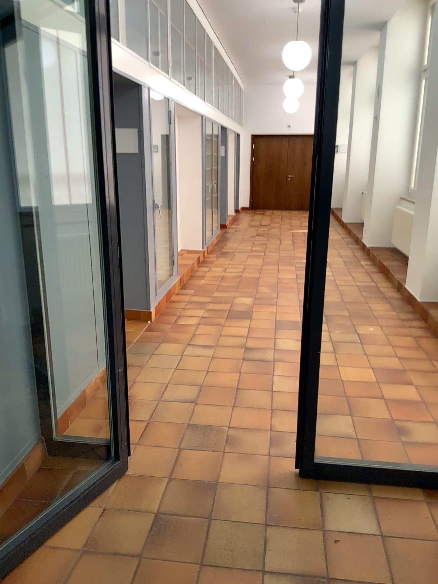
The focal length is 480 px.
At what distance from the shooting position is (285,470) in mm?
2500

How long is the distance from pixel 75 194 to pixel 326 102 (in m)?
1.54

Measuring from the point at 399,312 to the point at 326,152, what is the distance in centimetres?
340

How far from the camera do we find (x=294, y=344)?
13.3ft

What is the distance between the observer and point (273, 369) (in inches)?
143

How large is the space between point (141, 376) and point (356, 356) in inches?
67.5

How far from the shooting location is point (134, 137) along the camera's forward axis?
14.7 feet

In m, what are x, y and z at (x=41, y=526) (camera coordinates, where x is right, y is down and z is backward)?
(-0.74, 1.01, -2.04)

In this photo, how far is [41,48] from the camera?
8.02 feet

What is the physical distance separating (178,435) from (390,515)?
1.19 metres

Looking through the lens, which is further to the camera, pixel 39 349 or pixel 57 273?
pixel 57 273

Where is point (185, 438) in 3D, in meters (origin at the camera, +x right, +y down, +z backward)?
(-0.19, 0.87, -2.78)

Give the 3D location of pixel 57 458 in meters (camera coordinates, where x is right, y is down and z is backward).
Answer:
(-0.87, 0.93, -2.61)

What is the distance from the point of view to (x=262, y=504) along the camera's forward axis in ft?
7.35

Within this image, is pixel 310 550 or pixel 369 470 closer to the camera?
pixel 310 550

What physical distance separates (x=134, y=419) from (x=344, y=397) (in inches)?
54.5

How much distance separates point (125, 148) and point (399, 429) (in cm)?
323

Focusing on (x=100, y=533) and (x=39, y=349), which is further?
(x=39, y=349)

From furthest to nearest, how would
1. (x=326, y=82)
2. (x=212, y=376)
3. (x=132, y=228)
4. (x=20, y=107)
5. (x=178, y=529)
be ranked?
(x=132, y=228) > (x=212, y=376) > (x=20, y=107) > (x=178, y=529) > (x=326, y=82)

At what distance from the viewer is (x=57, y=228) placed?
8.69 feet

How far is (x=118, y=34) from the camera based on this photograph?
341 centimetres

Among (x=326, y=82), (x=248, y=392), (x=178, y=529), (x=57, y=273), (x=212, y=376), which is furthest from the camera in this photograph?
(x=212, y=376)

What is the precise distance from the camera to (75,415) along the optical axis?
3027 mm
